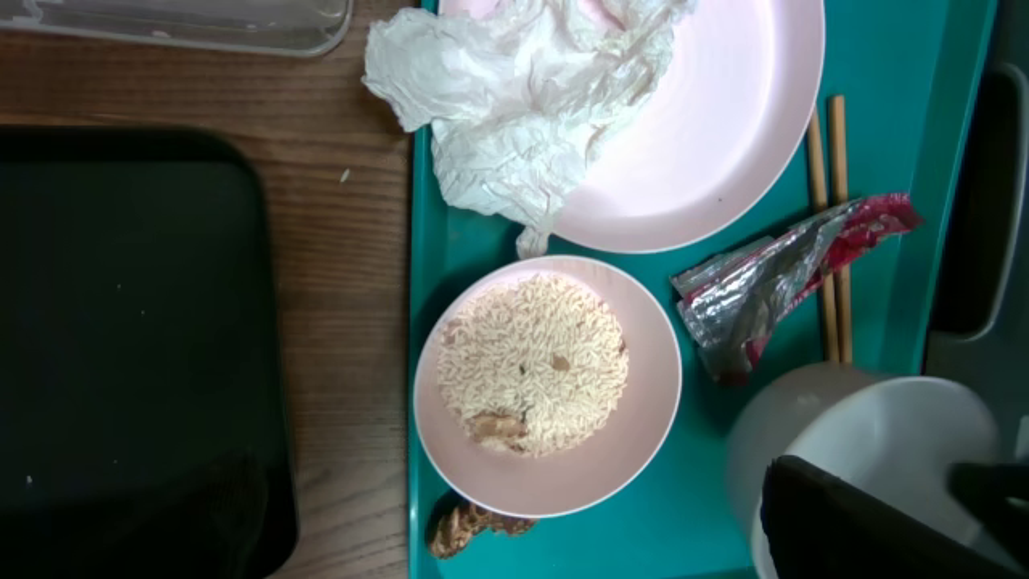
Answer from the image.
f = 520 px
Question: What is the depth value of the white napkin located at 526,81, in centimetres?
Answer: approx. 22.8 centimetres

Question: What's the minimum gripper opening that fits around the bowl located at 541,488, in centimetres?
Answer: approx. 12.0 centimetres

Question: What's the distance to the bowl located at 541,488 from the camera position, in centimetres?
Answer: approx. 24.7 centimetres

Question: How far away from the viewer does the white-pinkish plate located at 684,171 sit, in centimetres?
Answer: approx. 26.4 centimetres

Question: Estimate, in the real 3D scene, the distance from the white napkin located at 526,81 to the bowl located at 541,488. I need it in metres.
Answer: approx. 0.186 metres

